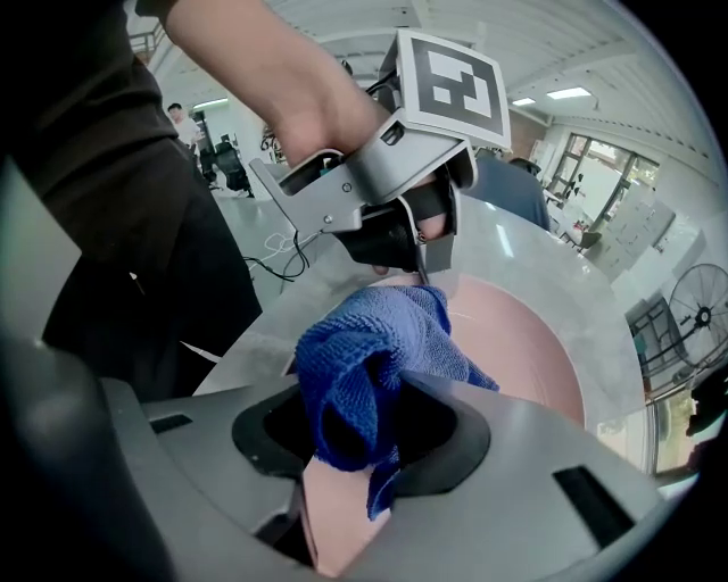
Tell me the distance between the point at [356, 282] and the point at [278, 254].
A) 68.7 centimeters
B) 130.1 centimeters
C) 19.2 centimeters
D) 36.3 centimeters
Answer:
B
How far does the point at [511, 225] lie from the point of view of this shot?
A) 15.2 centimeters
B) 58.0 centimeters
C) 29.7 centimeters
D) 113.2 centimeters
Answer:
C
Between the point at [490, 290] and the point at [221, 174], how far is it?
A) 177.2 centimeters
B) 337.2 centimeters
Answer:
B
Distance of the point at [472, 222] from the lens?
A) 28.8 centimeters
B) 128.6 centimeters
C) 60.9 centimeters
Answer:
A
